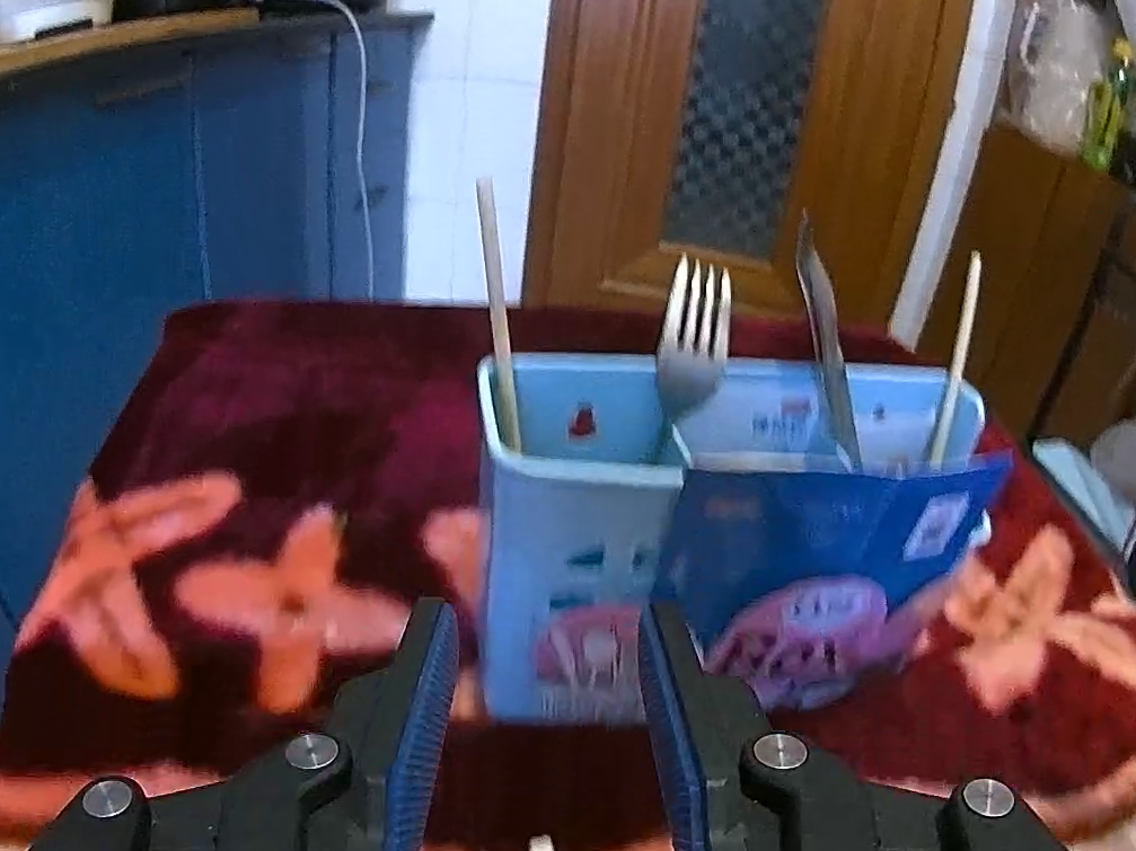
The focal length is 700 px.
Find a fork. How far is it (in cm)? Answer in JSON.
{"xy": [689, 343], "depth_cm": 23.0}
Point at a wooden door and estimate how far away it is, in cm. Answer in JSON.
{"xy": [748, 6], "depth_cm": 116.6}
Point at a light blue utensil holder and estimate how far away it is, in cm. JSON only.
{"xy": [570, 568], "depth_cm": 19.5}
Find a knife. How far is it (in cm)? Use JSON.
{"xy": [827, 354], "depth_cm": 22.8}
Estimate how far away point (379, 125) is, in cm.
126.9
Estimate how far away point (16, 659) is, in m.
0.222
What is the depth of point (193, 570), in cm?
26.4
